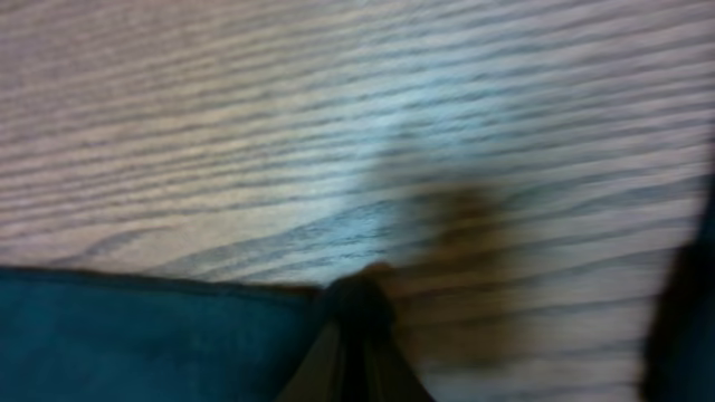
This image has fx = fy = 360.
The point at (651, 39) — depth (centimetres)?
Somewhere near 9.2 cm.

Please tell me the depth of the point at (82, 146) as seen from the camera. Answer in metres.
Estimated at 0.123 m.

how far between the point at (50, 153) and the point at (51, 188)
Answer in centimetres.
It comes to 1.2 cm.

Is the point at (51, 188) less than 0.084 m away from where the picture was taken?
no

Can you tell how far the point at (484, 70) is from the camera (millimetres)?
Roughly 99 mm.

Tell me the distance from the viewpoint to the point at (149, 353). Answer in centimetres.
About 11.6 cm.

